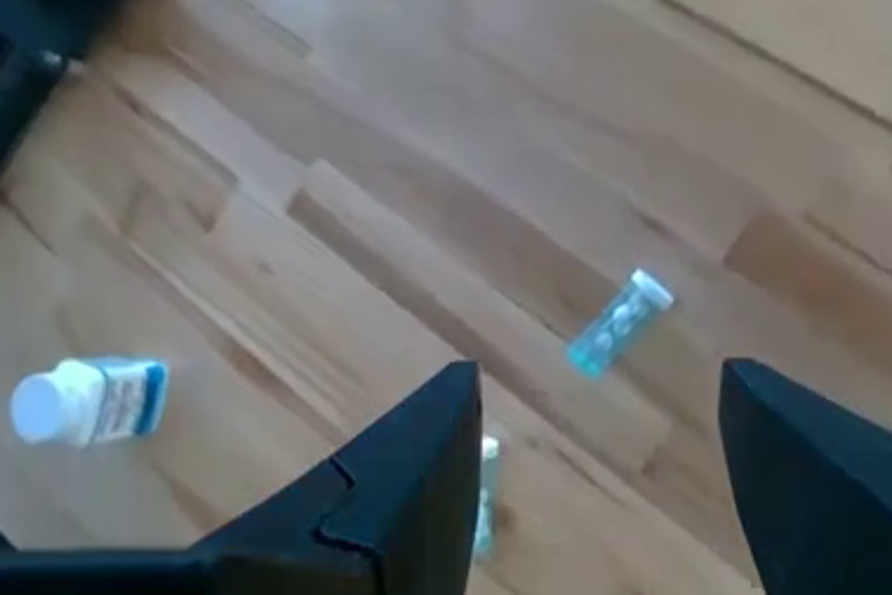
With the gripper at the image centre, which of its sides is less likely to bump the white bottle near (x=90, y=400), right or left?
[a] right
[b] left
[a]
Rotate this picture by 180°. Which side is the white bottle near (x=90, y=400) on relative to the green bottle near (x=617, y=328), right or left?
[a] left
[b] right
[b]
Which border of the image, right or left, is nearer to the green bottle near (x=617, y=328)?
[a] left
[b] right
[b]
